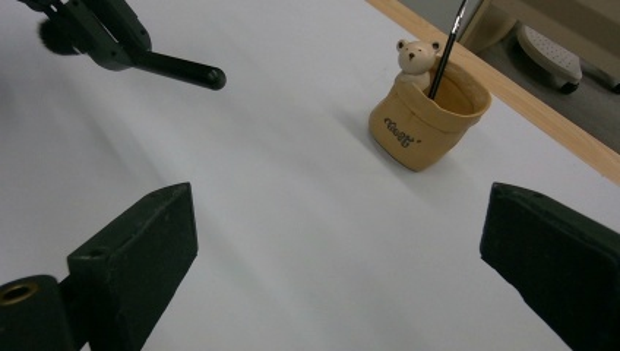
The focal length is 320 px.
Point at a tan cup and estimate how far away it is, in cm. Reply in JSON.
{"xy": [418, 126], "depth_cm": 26.3}
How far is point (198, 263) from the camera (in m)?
0.220
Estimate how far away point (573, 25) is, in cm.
113.1
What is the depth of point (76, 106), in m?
0.278
